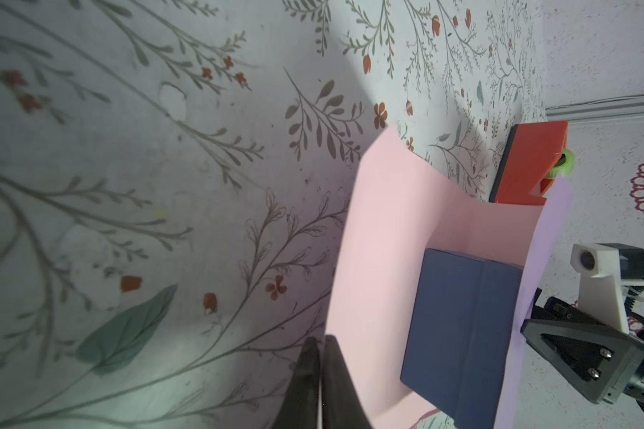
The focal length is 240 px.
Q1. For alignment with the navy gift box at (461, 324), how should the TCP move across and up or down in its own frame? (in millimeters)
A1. Right 101 mm, down 63 mm.

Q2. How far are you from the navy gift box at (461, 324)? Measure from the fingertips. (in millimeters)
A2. Approximately 134 mm.

